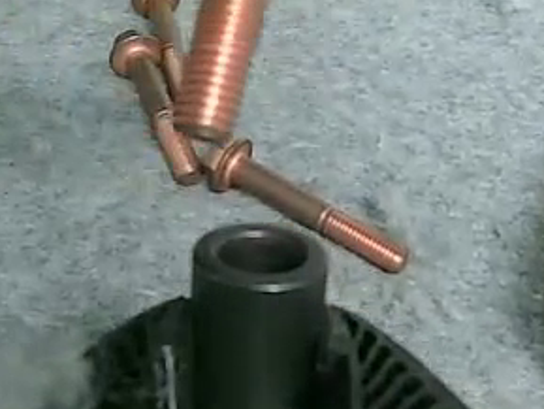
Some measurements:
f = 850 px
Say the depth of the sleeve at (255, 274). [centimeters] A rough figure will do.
about 11 centimeters
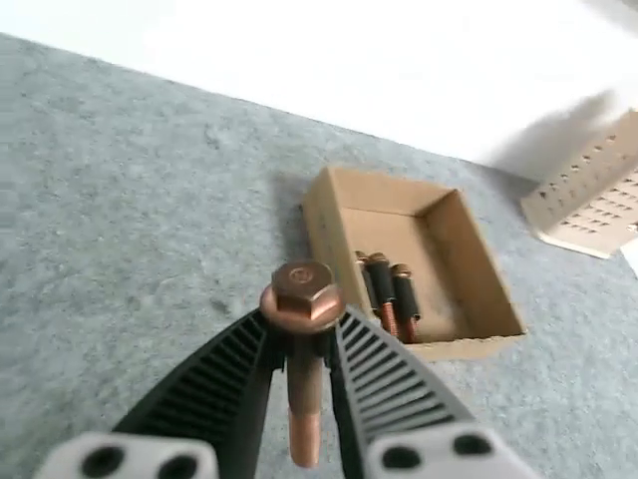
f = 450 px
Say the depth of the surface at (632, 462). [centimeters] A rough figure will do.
about 40 centimeters
